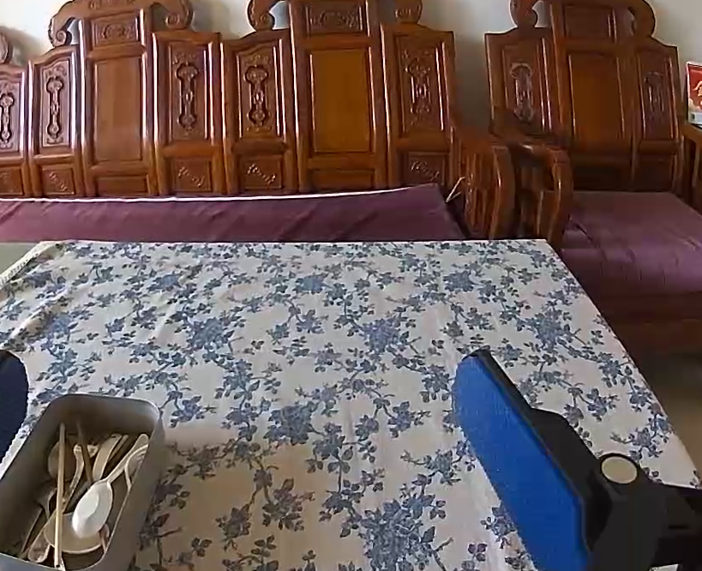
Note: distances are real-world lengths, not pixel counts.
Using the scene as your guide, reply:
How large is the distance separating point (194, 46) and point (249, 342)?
45.76 inches

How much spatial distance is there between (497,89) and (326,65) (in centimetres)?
52.5

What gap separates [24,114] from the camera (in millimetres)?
1505

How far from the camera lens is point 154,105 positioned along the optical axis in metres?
1.491

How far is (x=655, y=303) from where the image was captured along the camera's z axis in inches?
40.47

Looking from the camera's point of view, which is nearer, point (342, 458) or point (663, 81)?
point (342, 458)

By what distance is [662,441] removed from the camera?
1.609ft

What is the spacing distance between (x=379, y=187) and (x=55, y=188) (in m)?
1.082

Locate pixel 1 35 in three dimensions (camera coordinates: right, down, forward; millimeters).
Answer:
(-1219, -874, 1415)

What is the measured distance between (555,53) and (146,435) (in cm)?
151.4

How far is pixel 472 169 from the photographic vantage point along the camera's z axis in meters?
1.242

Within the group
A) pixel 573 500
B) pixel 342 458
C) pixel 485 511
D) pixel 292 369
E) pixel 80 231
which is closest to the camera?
pixel 573 500

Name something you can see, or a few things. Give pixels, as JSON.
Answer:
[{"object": "tin", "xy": [64, 563]}]

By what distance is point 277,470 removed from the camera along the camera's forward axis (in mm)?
489

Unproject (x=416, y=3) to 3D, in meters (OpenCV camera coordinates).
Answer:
(0.224, -0.809, 1.392)

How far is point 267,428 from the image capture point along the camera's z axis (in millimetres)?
539

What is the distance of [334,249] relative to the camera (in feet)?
3.035
